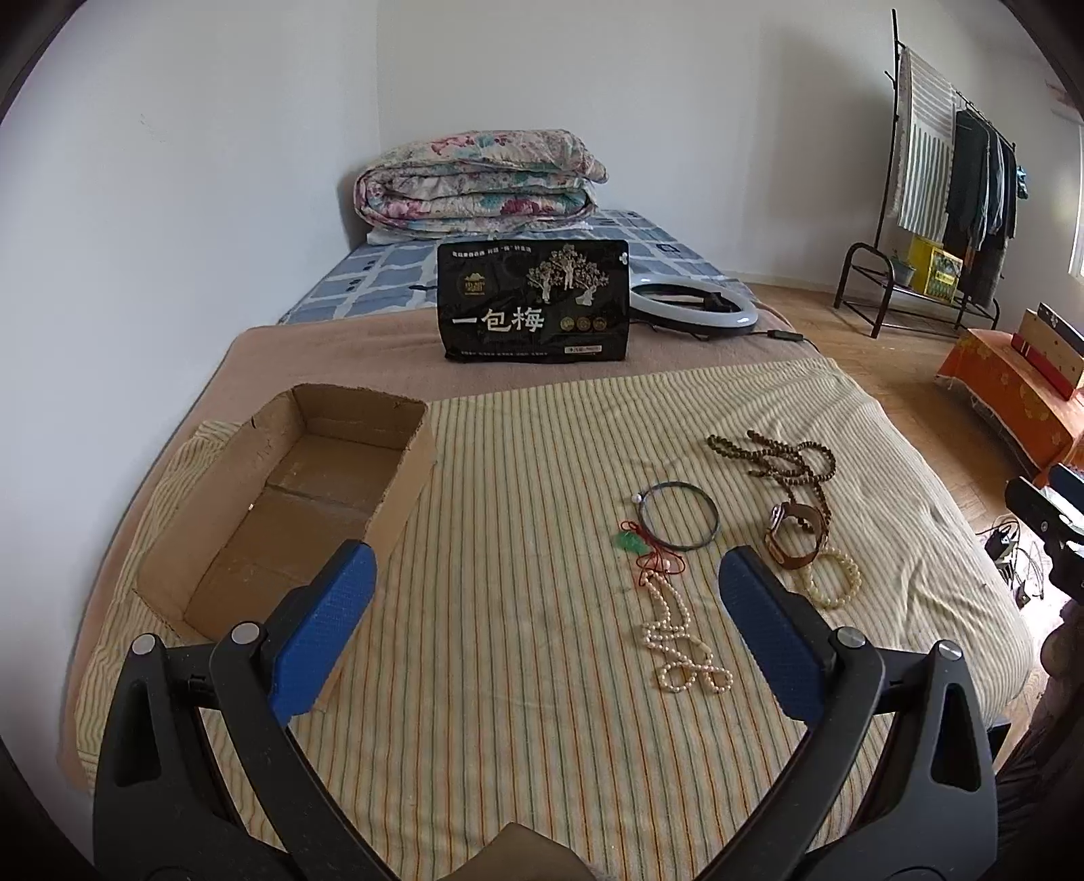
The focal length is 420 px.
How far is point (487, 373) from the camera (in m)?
0.498
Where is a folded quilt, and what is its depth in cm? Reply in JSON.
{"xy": [475, 175], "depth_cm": 103.4}
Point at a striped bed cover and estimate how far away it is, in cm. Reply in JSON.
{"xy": [529, 678], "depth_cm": 22.7}
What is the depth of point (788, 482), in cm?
34.2
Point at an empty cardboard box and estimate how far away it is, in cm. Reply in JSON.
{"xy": [285, 501], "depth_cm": 32.1}
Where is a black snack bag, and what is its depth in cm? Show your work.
Location: (534, 308)
Opposite edges: (437, 300), (628, 301)
Size in pixels = √((628 − 437)² + (301 − 300)²) = 191 px
Actual size ≈ 23.3 cm
Depth = focal length × actual size ÷ size in pixels = 420 × 23.3 ÷ 191 = 51.2 cm
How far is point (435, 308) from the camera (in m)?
0.646
